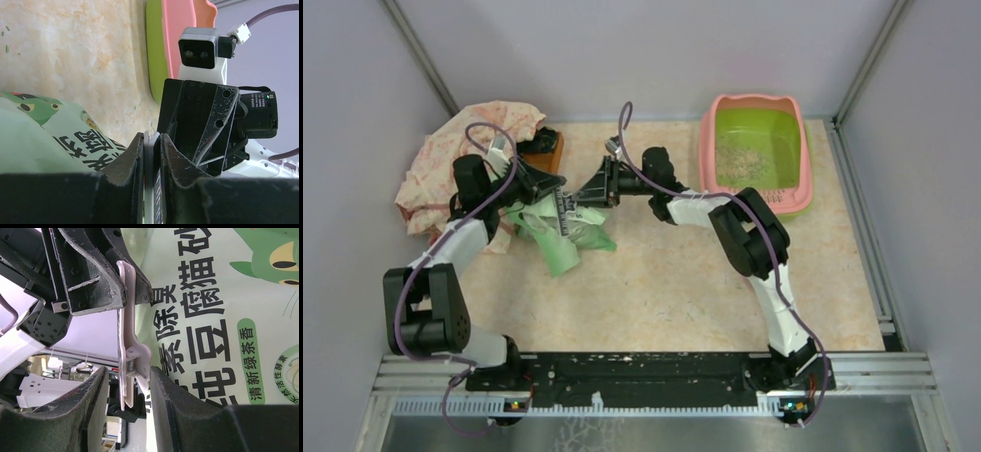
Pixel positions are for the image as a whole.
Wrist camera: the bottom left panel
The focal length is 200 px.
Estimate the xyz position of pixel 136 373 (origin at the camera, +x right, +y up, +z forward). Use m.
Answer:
(-0.010, -0.024, 0.149)

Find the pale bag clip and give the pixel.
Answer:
[127,321]

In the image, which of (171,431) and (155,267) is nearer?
(171,431)

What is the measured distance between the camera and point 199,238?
16.8 cm

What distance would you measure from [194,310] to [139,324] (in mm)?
45

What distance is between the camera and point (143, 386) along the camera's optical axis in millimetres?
159

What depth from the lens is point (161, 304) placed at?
0.16 meters

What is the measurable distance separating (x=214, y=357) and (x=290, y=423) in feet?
0.34

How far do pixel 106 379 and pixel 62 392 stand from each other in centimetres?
37.0

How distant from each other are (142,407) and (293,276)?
0.43m

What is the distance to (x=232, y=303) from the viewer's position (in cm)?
14.3

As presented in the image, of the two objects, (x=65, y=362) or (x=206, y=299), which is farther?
(x=65, y=362)

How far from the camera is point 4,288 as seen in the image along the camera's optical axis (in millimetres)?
563

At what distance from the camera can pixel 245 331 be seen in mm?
137

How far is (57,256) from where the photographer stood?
0.17 meters

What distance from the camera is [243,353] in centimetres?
13.6

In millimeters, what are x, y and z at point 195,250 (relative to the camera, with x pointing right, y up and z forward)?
(37, 73, 167)

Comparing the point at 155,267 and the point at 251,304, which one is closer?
the point at 251,304
